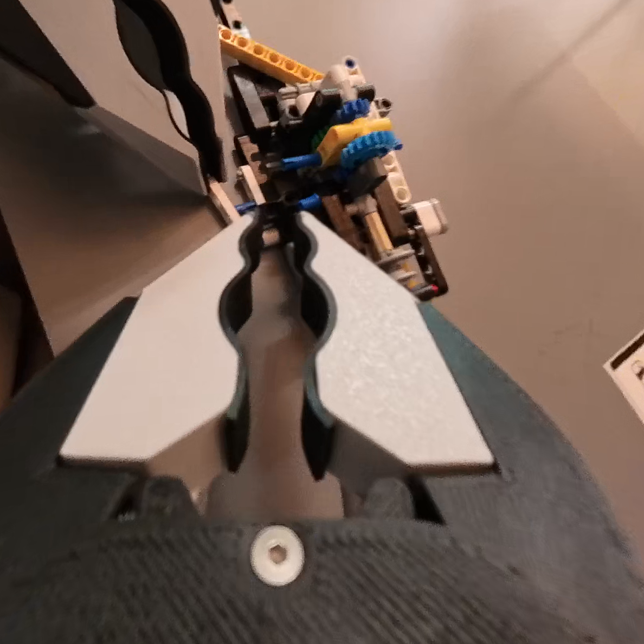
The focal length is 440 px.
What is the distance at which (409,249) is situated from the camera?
171 millimetres

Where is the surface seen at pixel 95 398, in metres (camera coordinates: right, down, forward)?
(-0.038, 0.012, 0.072)

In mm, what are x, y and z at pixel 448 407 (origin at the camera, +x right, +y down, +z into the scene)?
(20, 13, 77)

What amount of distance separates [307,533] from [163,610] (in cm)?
1.7

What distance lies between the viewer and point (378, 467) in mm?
72

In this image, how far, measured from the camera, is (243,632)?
4.9 centimetres

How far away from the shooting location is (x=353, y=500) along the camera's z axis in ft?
0.572

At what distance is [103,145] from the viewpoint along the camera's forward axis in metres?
0.174

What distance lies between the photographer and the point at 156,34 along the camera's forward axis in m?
0.138

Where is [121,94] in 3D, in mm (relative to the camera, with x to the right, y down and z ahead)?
(-66, -75, 126)

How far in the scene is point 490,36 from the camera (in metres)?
0.278

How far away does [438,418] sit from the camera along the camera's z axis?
0.247 ft

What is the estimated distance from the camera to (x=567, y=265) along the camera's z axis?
257 mm
